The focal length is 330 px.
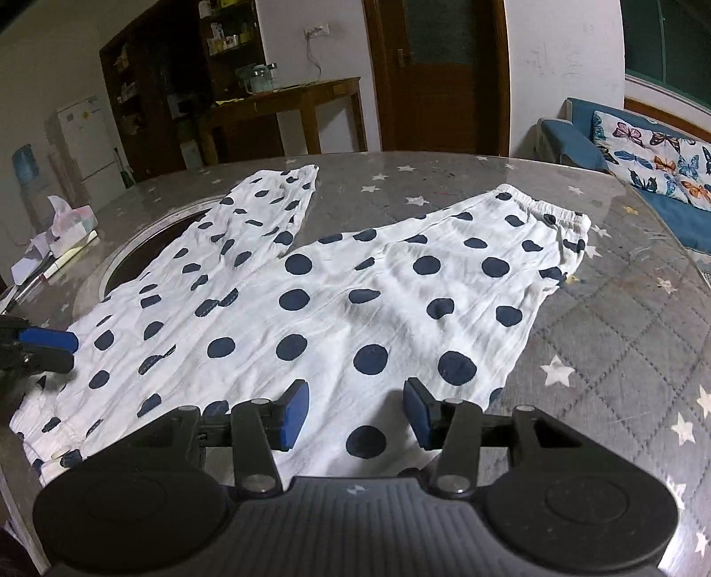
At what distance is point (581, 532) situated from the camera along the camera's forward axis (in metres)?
0.034

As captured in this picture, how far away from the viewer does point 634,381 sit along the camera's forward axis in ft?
0.475

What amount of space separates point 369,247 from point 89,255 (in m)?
0.483

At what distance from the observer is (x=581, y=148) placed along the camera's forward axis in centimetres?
99.0

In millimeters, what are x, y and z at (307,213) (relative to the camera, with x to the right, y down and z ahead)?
(-55, -107, 362)

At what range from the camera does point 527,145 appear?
5.723 ft

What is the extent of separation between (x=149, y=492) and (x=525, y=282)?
0.787 ft

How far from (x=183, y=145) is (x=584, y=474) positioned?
4233 mm

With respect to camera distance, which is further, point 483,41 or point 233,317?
point 483,41

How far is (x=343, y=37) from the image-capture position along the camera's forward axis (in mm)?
1677

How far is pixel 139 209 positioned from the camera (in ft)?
1.772

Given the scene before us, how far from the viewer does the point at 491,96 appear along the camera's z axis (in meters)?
1.790

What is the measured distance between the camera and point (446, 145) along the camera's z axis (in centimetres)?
216.9

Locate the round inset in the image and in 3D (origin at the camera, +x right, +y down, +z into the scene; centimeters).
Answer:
[133,252], at (-31.3, -7.8, 38.4)

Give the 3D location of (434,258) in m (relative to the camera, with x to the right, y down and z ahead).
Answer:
(0.061, -0.039, 0.250)

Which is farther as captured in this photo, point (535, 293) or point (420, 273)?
point (420, 273)

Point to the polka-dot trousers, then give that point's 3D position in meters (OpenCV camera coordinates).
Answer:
[338, 306], at (-0.012, -0.001, 0.219)

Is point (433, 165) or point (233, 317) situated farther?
point (433, 165)

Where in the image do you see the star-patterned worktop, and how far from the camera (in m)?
(622, 337), 0.172 m

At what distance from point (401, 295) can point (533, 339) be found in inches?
3.61
